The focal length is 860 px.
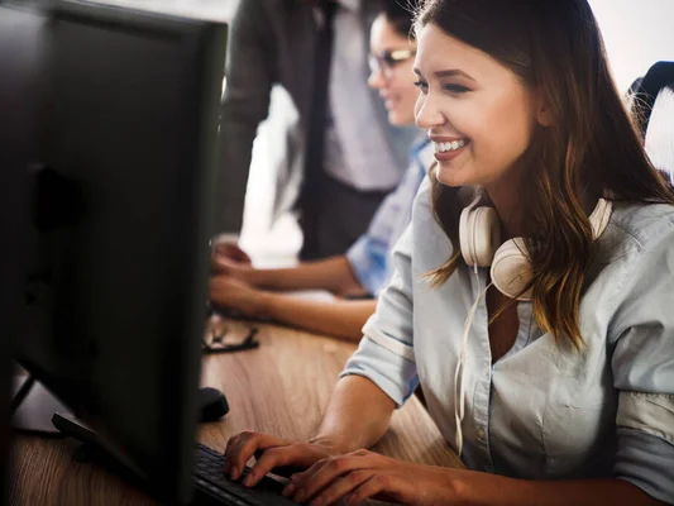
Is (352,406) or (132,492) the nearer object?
(132,492)

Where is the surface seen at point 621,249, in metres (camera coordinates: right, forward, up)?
(0.32, 0.97, 0.00)

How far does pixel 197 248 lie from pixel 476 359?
59 cm

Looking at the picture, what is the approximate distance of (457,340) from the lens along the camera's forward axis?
1127 mm

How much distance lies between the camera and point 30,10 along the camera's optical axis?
80 centimetres

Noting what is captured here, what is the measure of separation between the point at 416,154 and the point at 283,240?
3.61 ft

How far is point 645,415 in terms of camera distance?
0.92 metres

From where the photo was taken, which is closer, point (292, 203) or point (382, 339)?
point (382, 339)

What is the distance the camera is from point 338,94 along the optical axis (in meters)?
2.30

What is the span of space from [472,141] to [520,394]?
313 mm

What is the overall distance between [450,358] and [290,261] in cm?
127

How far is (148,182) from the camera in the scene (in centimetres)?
65

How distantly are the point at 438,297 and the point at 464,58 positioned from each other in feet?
1.06

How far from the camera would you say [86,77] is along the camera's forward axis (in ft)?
2.43

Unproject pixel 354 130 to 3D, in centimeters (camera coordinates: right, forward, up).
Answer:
(5, 232, 33)

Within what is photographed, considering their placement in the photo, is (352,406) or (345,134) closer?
(352,406)

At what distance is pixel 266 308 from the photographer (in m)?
1.61

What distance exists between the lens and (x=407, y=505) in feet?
3.02

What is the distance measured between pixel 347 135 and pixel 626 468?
5.00 feet

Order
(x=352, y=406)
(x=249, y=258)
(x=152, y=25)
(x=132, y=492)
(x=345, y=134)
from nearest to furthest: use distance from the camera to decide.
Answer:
(x=152, y=25) < (x=132, y=492) < (x=352, y=406) < (x=249, y=258) < (x=345, y=134)

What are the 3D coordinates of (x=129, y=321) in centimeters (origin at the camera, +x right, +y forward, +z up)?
(-17, 70, -6)

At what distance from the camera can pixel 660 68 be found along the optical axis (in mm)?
1094

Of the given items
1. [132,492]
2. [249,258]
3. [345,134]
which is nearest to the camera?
[132,492]
